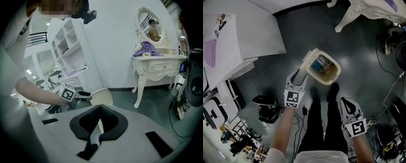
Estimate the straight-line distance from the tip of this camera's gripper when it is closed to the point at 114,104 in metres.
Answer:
0.930

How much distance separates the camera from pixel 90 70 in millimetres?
857

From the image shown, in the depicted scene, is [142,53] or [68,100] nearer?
[68,100]

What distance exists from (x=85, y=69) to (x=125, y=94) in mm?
984

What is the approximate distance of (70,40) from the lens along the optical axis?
0.752 metres

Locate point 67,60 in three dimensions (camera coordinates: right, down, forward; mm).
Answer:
(-933, -530, 1103)

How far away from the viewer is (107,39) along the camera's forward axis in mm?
704

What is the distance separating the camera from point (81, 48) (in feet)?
3.111

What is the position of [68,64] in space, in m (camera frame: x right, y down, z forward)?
(-0.902, -0.441, 1.151)

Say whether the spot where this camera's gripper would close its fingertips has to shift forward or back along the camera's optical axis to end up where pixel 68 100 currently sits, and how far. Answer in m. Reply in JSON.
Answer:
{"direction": "forward", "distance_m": 0.105}

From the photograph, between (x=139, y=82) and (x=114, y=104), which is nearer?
(x=139, y=82)

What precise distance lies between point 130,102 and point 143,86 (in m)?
0.491

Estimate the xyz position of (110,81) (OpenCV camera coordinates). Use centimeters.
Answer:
(22.4, 3.8, 112.9)

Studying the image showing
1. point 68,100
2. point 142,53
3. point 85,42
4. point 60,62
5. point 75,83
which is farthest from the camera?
point 60,62

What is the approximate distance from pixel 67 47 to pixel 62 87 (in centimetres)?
136.7

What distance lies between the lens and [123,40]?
0.618m

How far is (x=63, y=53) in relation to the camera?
2.924ft

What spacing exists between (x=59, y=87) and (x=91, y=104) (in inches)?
33.10

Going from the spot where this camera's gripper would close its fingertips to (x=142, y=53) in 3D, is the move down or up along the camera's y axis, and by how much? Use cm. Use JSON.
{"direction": "up", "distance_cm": 36.2}

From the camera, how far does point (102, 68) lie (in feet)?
3.381

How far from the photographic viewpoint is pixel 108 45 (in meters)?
0.749

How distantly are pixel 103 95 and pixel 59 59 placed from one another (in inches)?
56.29

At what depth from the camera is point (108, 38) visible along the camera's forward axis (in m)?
0.690

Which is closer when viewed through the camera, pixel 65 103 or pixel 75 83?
pixel 65 103

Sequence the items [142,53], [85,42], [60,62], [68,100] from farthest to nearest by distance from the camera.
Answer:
1. [60,62]
2. [85,42]
3. [142,53]
4. [68,100]

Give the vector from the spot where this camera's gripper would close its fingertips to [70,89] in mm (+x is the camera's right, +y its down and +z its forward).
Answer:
(-146, -5, 109)

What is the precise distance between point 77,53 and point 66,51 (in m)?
0.282
